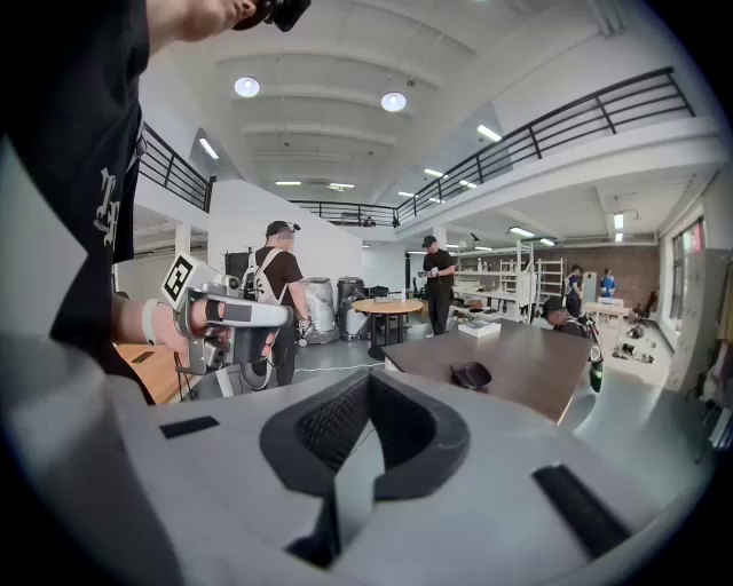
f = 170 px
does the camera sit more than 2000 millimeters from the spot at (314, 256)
yes
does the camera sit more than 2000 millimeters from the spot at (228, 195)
yes
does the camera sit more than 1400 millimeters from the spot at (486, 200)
yes
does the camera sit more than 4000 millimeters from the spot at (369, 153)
yes
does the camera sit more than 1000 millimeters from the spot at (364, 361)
yes
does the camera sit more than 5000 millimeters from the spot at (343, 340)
no
